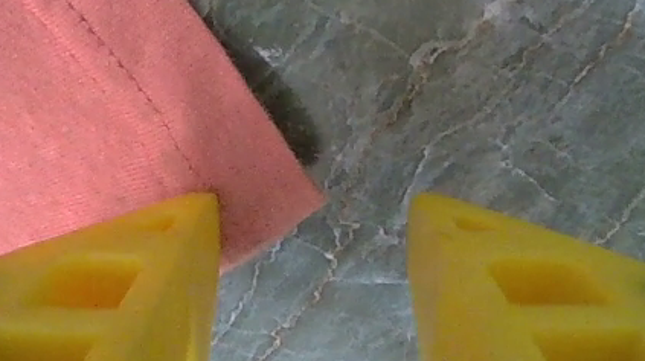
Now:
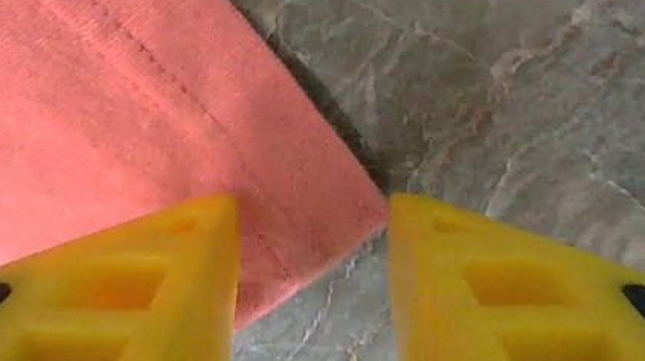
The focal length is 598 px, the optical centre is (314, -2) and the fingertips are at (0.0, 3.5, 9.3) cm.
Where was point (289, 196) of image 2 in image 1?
[223, 180]
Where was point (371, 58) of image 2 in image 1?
[299, 44]
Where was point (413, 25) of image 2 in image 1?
[339, 13]
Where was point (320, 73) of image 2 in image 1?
[250, 56]
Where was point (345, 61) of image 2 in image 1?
[274, 46]
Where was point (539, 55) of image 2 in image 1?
[454, 47]
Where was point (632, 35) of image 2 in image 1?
[538, 32]
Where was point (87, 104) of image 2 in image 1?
[27, 72]
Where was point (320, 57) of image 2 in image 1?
[251, 40]
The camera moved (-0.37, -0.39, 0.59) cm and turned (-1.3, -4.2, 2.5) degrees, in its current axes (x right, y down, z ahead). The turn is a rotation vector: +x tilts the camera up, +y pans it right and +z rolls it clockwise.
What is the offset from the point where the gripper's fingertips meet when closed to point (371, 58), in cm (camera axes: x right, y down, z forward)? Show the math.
Same point in image 1: (299, 44)
Lens distortion: small
Without the rotation = (299, 44) rotated by (1.3, 4.2, -2.5) degrees = (345, 30)
Shift in y = 30 - 58 = -28 px
Pixels from centre = 30 - (-2) = 32 px
Depth = (focal length * move down - pixels from centre * move ahead) / shift = (598 * (-0.39) - 32 * 0.59) / (-28) = (-233.22 - 18.88) / (-28) = -252.1 / (-28) = 9.0 cm
Right of the camera = (x - centre x) * depth / focal length = (371 - 314) * 9.0 / 598 = 0.9 cm
Down from the camera = (y - centre y) * depth / focal length = (58 - (-2)) * 9.0 / 598 = 0.9 cm
Offset = (right, down, depth) - fingertips = (0.9, 0.9, 9.0) - (0.0, 3.5, 9.3) = (0.9, -2.6, -0.3) cm
Between the fingers? no
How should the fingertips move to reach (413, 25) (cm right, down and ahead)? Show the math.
Same point in image 1: (339, 13)
Lens distortion: small
Without the rotation = (339, 13) rotated by (1.3, 4.2, -2.5) degrees = (383, -3)
Shift in x = 383 - 413 = -30 px
Pixels from centre = 383 - 314 = 69 px
Depth = (focal length * move right - pixels from centre * move ahead) / shift = (598 * (-0.37) - 69 * 0.59) / (-30) = (-221.26 - 40.71) / (-30) = -261.97 / (-30) = 8.7 cm
Right of the camera = (x - centre x) * depth / focal length = (413 - 314) * 8.7 / 598 = 1.4 cm
Down from the camera = (y - centre y) * depth / focal length = (25 - (-2)) * 8.7 / 598 = 0.4 cm
Offset = (right, down, depth) - fingertips = (1.4, 0.4, 8.7) - (0.0, 3.5, 9.3) = (1.4, -3.1, -0.6) cm
Between the fingers? no
